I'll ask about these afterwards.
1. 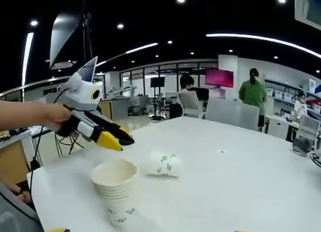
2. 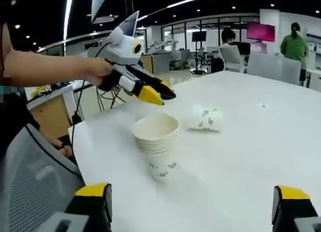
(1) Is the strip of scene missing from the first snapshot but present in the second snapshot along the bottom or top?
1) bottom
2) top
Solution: 1)
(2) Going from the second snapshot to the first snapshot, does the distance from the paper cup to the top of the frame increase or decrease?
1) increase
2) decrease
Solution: 1)
